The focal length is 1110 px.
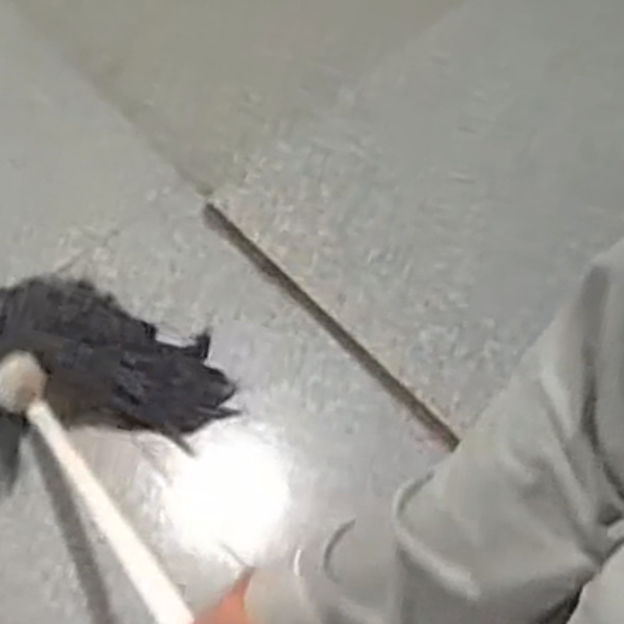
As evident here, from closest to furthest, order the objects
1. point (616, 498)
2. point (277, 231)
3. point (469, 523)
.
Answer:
point (616, 498), point (469, 523), point (277, 231)

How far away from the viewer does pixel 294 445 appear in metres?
1.58

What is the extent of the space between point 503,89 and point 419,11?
8.75 inches

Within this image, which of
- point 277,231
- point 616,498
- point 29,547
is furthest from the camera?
point 277,231

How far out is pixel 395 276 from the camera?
1652 millimetres

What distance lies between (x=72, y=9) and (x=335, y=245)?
0.77m

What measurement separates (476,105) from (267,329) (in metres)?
0.54

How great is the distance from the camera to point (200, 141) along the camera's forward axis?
1.78m

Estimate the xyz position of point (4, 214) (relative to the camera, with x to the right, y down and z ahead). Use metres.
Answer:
(-0.488, -0.155, 1.762)

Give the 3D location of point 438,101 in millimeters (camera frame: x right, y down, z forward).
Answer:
(211, -351, 1827)

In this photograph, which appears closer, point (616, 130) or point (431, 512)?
point (431, 512)

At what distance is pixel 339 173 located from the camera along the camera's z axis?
1.74m

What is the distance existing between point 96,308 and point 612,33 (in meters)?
0.99

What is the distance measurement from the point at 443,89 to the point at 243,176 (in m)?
0.38

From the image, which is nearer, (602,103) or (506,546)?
(506,546)

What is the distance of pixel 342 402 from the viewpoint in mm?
1596

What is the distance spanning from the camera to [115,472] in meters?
1.55

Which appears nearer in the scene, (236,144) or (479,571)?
(479,571)

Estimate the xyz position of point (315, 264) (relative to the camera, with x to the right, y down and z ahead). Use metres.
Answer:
(0.005, -0.072, 1.662)

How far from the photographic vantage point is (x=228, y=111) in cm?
180.1

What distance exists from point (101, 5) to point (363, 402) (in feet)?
3.18

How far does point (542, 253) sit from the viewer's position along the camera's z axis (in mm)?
1657

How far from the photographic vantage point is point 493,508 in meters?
0.57
